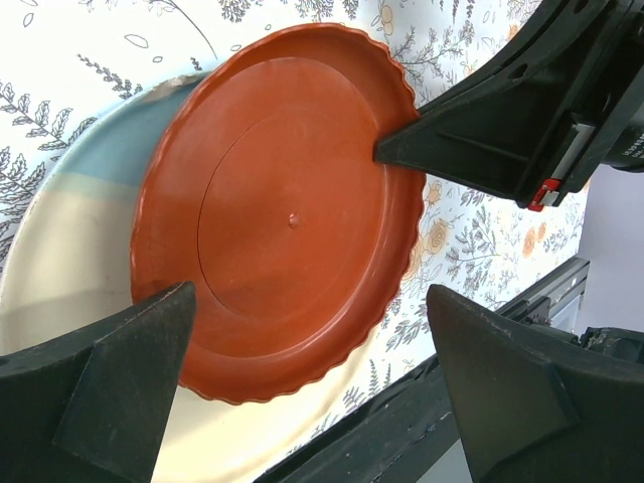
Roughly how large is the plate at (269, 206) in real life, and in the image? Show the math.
Real size ≈ 16.6 cm
Edges: (244, 402), (314, 24)
Size in the image = √((314 − 244)² + (402 − 24)²) = 384 px
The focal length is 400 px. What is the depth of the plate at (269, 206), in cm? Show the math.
Distance from the camera = focal length × real size ÷ size in the image = 400 × 16.6 ÷ 384 = 17.3 cm
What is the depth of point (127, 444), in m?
0.097
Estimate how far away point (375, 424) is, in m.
0.326
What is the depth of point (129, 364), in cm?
9.7
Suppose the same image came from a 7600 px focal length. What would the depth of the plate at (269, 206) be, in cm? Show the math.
Distance from the camera = focal length × real size ÷ size in the image = 7600 × 16.6 ÷ 384 = 328.5 cm
